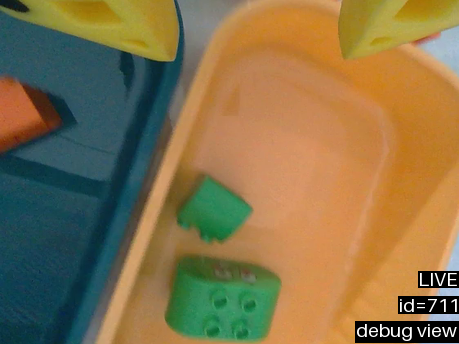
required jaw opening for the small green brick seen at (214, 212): 0.032 meters
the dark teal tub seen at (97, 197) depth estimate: 0.182 meters
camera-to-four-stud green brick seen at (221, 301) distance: 0.169 meters
